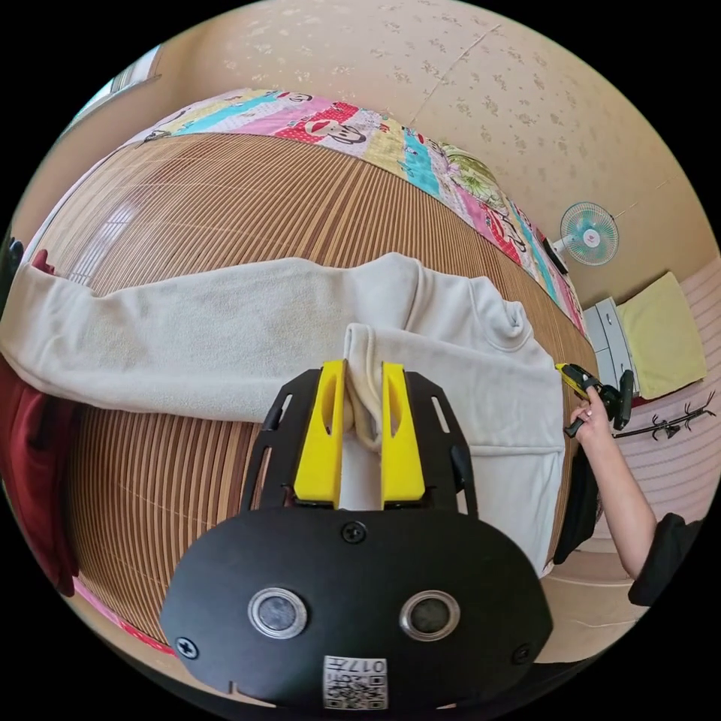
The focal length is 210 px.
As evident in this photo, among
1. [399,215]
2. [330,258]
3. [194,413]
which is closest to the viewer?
[194,413]

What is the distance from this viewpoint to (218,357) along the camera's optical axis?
0.159 metres

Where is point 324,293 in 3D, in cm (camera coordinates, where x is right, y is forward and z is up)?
(-4.1, 20.0, 7.4)

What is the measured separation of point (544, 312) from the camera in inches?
20.54

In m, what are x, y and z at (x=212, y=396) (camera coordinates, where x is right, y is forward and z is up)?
(-0.116, 0.136, -0.021)

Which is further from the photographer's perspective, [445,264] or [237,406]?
[445,264]

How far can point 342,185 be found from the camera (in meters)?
0.297

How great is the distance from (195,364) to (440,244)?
0.428m

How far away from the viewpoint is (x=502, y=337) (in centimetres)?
31.7

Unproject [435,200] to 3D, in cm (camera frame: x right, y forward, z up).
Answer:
(18.1, 42.2, 42.7)

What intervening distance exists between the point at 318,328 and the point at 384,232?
8.59 inches

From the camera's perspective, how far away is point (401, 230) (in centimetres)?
31.6

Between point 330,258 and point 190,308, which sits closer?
point 190,308

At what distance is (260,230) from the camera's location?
21.3 centimetres

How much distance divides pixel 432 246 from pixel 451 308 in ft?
0.470

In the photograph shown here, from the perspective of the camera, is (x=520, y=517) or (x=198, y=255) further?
(x=520, y=517)

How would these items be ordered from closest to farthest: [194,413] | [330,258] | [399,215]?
[194,413] < [330,258] < [399,215]

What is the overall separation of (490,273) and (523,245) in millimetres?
529

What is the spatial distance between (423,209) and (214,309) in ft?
1.470

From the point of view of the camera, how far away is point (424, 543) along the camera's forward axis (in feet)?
0.142

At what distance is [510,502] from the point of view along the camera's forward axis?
0.833ft

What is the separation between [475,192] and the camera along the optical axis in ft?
2.040

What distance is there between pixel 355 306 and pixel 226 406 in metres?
0.158
